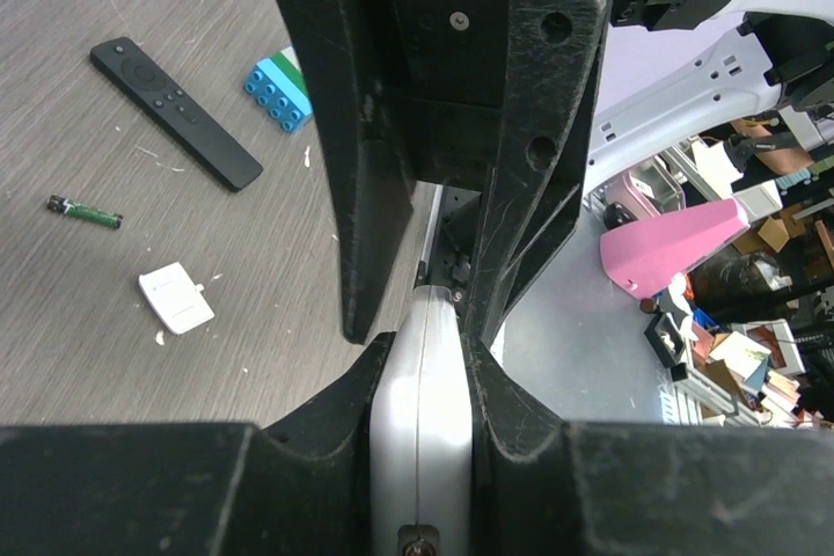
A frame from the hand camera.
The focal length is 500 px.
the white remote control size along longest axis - 4.9 cm
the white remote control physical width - 3.5 cm
